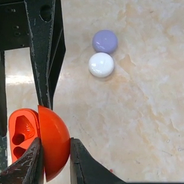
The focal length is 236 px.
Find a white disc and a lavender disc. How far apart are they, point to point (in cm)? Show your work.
White disc: pixel (101, 65), depth ≈ 44.1 cm
Lavender disc: pixel (105, 41), depth ≈ 45.6 cm
Offset in the image plane ≈ 5.1 cm
Depth offset = 45.6 − 44.1 = 1.5 cm
Distance = √(offset in the image plane² + depth offset²) = √(5.1² + 1.5²) = 5.3 cm
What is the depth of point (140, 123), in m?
0.431
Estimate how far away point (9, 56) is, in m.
0.478
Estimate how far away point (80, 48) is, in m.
0.477
